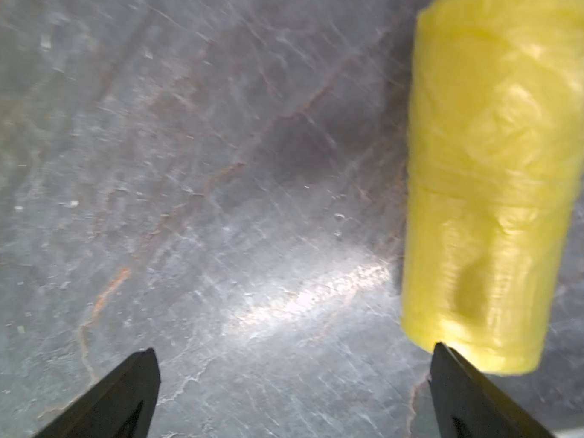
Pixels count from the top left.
<question>Where along the depth axis is the outermost yellow roll at column 539, row 71, counting from the camera?</question>
<answer>~3.4 inches</answer>
<question>In the gripper's own frame, where vertically is the outermost yellow roll at column 539, row 71 compared with the gripper's line of pointing?</question>
<answer>Up by 3.3 inches</answer>
<question>Where does the outermost yellow roll at column 539, row 71 sit laterally compared with the fingertips?</question>
<answer>Right by 3.0 inches</answer>
